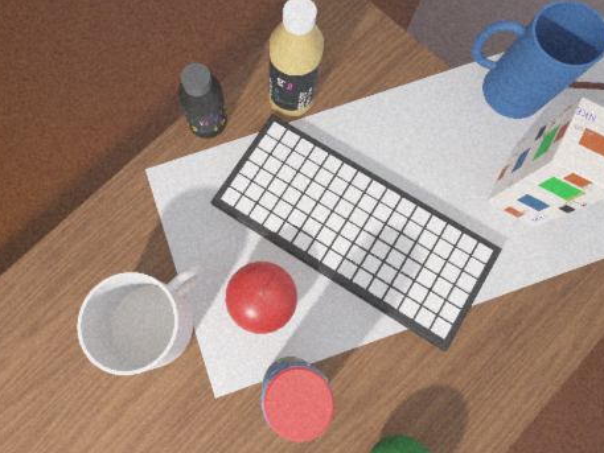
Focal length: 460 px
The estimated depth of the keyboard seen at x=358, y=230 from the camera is 515 millimetres.
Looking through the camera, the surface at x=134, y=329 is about 484 millimetres away.
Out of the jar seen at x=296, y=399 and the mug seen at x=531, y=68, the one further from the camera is the mug.
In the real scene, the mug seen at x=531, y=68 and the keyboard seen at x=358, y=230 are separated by 241 millimetres, point to point.
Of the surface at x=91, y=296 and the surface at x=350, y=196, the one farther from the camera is the surface at x=350, y=196.
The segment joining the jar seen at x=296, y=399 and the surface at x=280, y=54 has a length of 318 millimetres.
